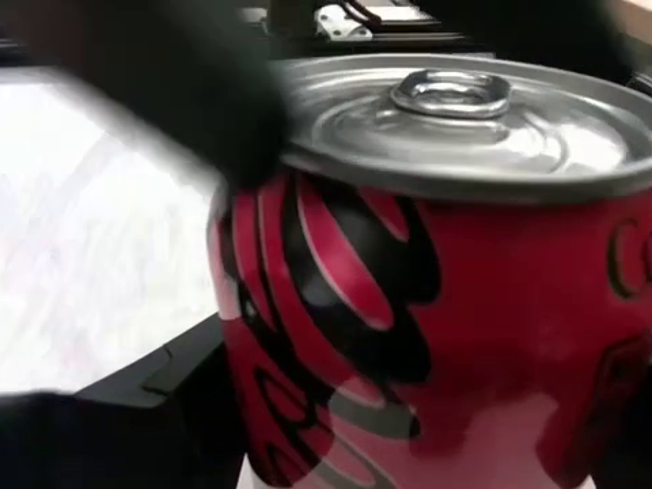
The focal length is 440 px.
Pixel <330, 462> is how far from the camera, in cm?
6.3

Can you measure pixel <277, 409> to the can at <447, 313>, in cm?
3.0

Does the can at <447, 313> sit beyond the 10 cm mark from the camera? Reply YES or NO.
NO

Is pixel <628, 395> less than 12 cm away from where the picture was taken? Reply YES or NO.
YES

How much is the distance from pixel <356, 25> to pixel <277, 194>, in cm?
50.7

